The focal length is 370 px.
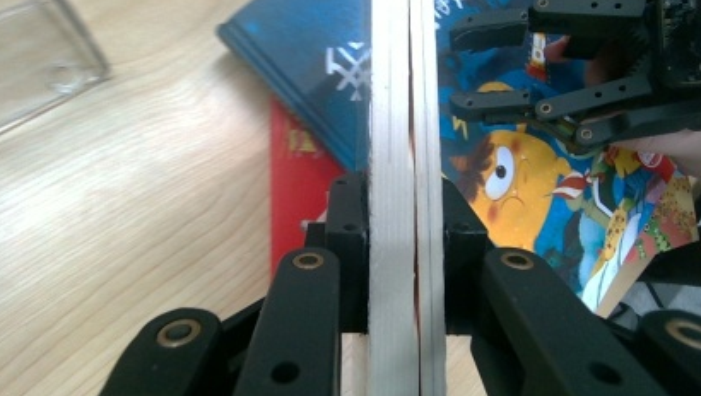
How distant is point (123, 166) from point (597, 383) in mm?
210

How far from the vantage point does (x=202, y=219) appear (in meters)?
0.202

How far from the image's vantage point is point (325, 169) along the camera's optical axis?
0.215 metres

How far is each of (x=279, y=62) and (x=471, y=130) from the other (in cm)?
12.1

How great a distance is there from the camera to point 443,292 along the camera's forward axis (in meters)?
0.078

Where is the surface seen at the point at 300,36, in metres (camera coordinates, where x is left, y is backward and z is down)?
(0.027, -0.197, -0.086)

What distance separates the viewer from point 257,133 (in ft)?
0.703

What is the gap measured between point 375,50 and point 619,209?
276 millimetres

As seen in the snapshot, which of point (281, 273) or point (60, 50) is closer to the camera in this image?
point (281, 273)

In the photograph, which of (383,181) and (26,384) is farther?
(26,384)

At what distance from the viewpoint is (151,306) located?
0.626 feet

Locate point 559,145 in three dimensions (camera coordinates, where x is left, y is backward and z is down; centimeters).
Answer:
(-14.5, -25.4, -3.6)

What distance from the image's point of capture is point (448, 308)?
0.083 meters

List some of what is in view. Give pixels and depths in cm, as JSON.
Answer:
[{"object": "pale page block", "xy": [404, 122], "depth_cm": 8.3}]

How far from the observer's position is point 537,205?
246mm

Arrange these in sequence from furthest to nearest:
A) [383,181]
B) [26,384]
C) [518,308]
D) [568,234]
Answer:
[568,234], [26,384], [383,181], [518,308]

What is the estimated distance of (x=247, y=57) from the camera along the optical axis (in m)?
0.187

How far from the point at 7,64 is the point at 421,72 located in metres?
0.204
